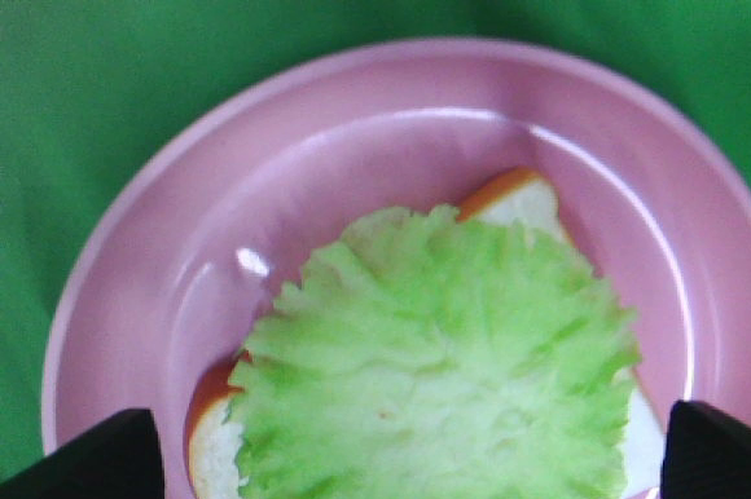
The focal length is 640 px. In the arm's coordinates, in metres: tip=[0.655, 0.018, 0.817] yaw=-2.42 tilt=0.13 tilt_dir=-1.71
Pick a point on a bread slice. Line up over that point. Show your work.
Bread slice: at (519, 194)
Where the gripper would land: (387, 339)
Offset right in the picture ≈ 0.036 m
Offset up in the picture ≈ 0.039 m
Picture right, in the arm's axes = (cos(yaw), sin(yaw)) = (cos(-2.42), sin(-2.42)) = (-0.751, -0.661)
Picture up, in the arm's axes = (-sin(yaw), cos(yaw)) = (0.661, -0.751)
Move = offset right · picture right + offset up · picture up = 0.036 · (-0.751, -0.661) + 0.039 · (0.661, -0.751) = (-0.001, -0.053) m
Goal = tip + move = (0.655, 0.018) + (-0.001, -0.053) = (0.654, -0.035) m
Distance to move = √((-0.001)² + (-0.053)²) = 0.053 m
Lined up before the move (within 0.02 m)? 0.053 ≥ 0.02, so no
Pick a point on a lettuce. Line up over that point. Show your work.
Lettuce: at (430, 406)
Where the gripper would land: (387, 339)
Offset right in the picture ≈ 0.013 m
Offset up in the picture ≈ -0.020 m
Picture right, in the arm's axes = (cos(yaw), sin(yaw)) = (cos(-2.42), sin(-2.42)) = (-0.751, -0.661)
Picture up, in the arm's axes = (-sin(yaw), cos(yaw)) = (0.661, -0.751)
Move = offset right · picture right + offset up · picture up = 0.013 · (-0.751, -0.661) + (-0.020) · (0.661, -0.751) = (-0.023, 0.006) m
Goal = tip + move = (0.655, 0.018) + (-0.023, 0.006) = (0.632, 0.024) m
Distance to move = √((-0.023)² + 0.006²) = 0.024 m
Lined up before the move (within 0.02 m)? 0.024 ≥ 0.02, so no
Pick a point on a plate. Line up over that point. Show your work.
Plate: at (355, 132)
Where the gripper would land: (387, 339)
Offset right in the picture ≈ -0.008 m
Offset up in the picture ≈ 0.055 m
Picture right, in the arm's axes = (cos(yaw), sin(yaw)) = (cos(-2.42), sin(-2.42)) = (-0.751, -0.661)
Picture up, in the arm's axes = (-sin(yaw), cos(yaw)) = (0.661, -0.751)
Move = offset right · picture right + offset up · picture up = -0.008 · (-0.751, -0.661) + 0.055 · (0.661, -0.751) = (0.042, -0.036) m
Goal = tip + move = (0.655, 0.018) + (0.042, -0.036) = (0.697, -0.018) m
Distance to move = √(0.042² + (-0.036)²) = 0.055 m
Lined up before the move (within 0.02 m)? 0.055 ≥ 0.02, so no
